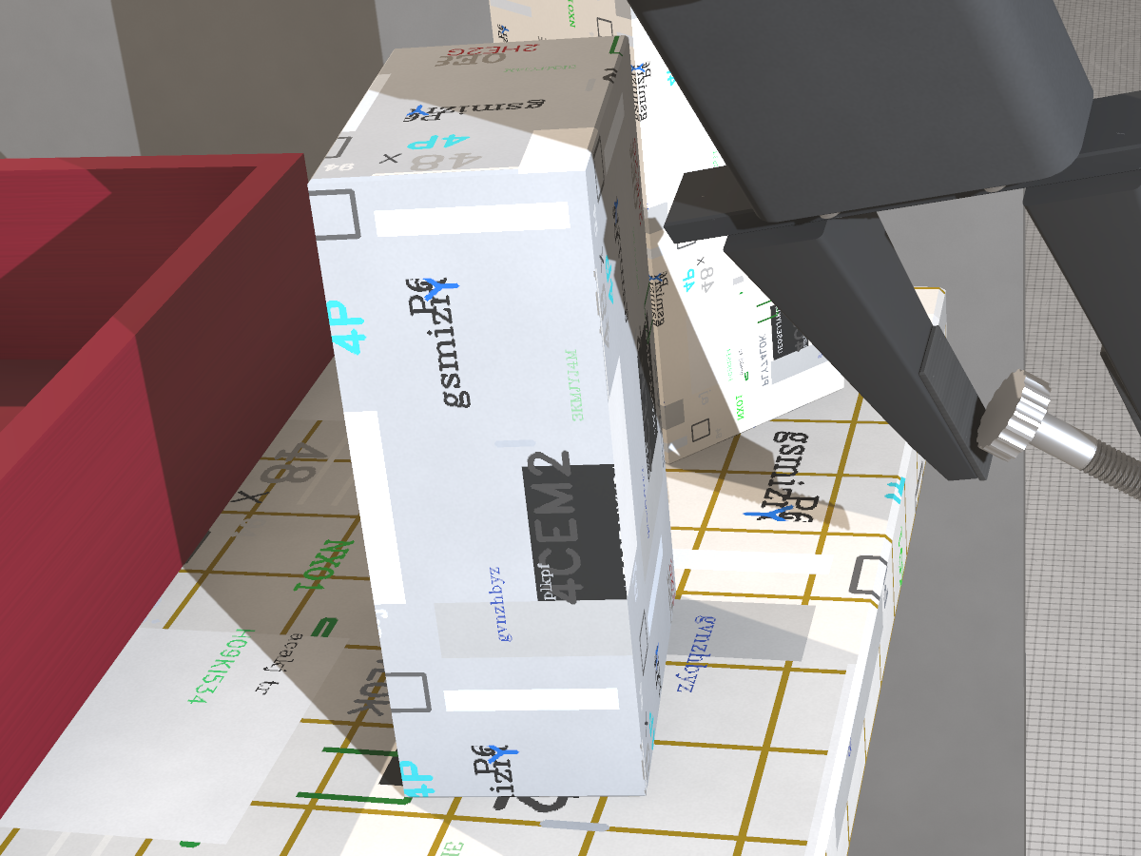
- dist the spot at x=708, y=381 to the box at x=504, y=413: 199 millimetres
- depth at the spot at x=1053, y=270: 2703 millimetres
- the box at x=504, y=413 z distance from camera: 467 millimetres
